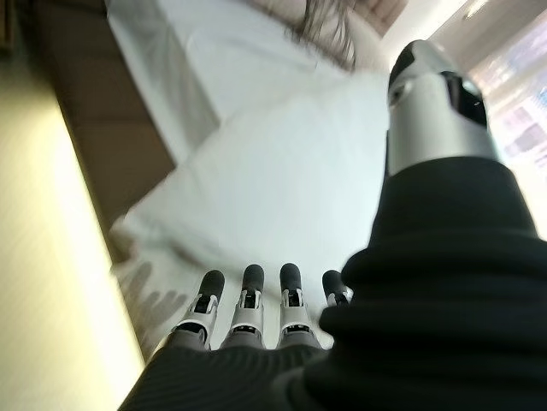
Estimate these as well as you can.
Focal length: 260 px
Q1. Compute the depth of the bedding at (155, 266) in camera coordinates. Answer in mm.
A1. 371 mm

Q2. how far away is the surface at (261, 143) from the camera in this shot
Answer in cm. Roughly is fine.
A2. 41 cm

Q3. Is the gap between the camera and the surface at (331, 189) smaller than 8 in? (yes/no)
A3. no

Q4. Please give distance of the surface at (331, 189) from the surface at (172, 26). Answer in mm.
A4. 477 mm

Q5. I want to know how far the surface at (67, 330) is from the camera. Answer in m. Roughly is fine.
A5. 0.46 m

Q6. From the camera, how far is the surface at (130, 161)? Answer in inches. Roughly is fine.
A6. 20 in

